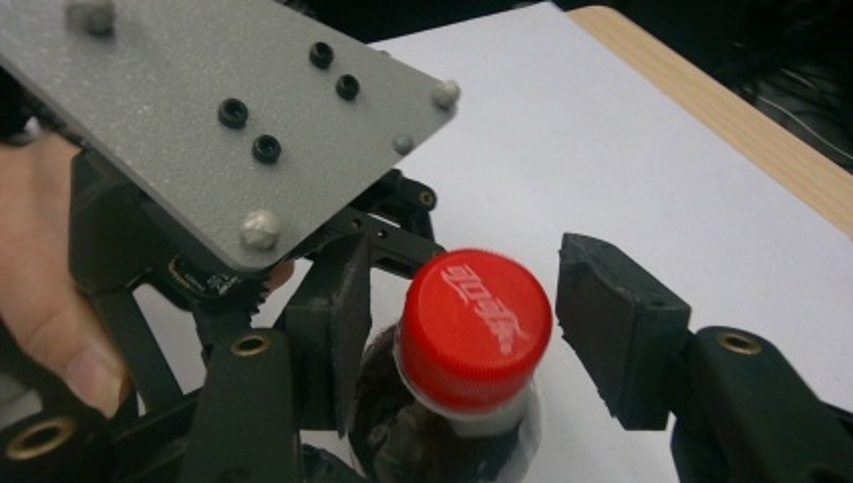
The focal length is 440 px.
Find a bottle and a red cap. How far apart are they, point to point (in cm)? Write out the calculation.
Bottle: pixel (445, 413), depth ≈ 8.2 cm
Red cap: pixel (475, 327), depth ≈ 7.7 cm
Difference in the image plane ≈ 1.8 cm
Depth difference = 8.2 − 7.7 = 0.5 cm
Straight-line distance = √(difference in the image plane² + depth difference²) = √(1.8² + 0.5²) = 1.9 cm
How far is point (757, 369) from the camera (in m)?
0.06
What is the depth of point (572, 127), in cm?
40.3
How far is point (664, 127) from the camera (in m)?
0.41
